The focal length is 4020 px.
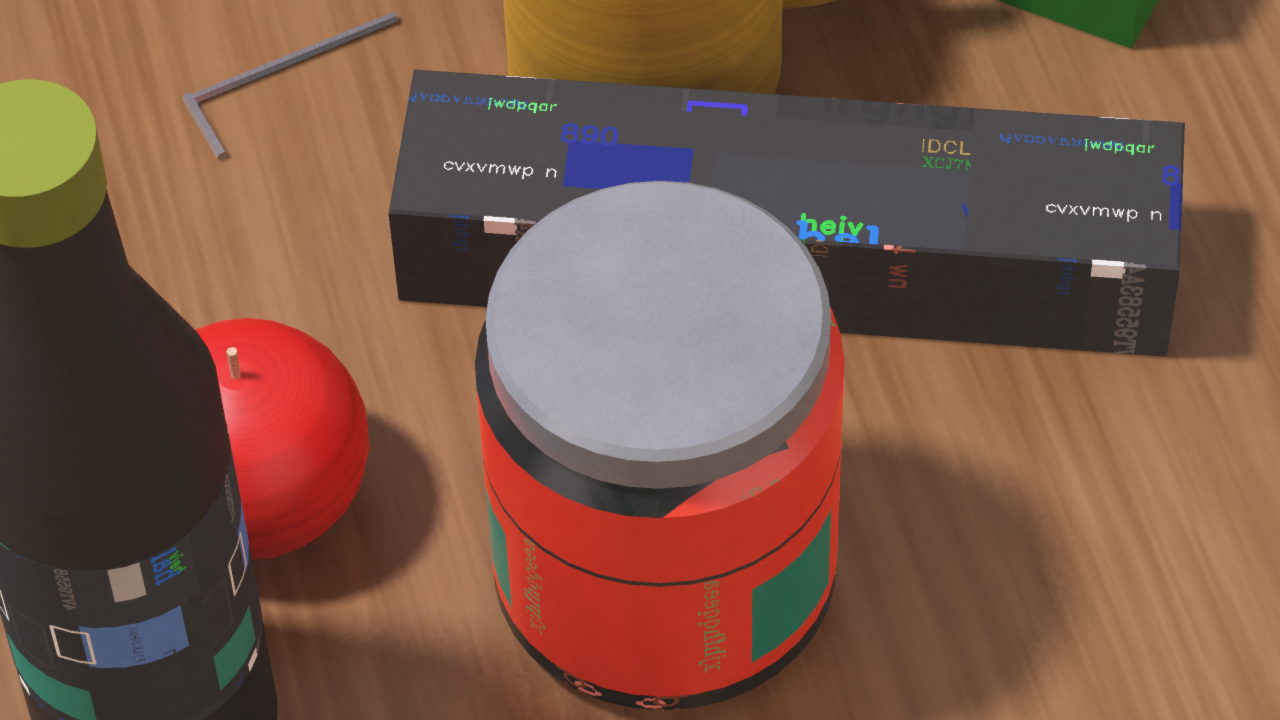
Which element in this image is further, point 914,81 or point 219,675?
point 914,81

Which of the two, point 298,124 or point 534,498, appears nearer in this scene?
point 534,498

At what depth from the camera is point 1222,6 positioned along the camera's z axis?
44.16 inches

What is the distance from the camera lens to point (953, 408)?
104.5 centimetres

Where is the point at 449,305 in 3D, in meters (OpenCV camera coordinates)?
(-0.051, -0.014, 1.068)

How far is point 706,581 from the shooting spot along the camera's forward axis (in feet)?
3.090

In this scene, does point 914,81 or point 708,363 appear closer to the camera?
point 708,363

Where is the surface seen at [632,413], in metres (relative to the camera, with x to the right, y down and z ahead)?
(-0.002, 0.012, 0.909)

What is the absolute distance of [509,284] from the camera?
0.931m

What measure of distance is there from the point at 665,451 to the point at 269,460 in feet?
0.407

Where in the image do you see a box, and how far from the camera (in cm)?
[841, 180], 103.9 cm

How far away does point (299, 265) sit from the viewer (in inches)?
42.37

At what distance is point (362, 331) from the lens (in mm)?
1063

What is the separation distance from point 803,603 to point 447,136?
16.4cm

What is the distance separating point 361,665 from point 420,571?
3.1 cm

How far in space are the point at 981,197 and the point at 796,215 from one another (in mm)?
48

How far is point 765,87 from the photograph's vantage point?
1.095 m

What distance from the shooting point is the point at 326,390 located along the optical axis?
0.993 meters
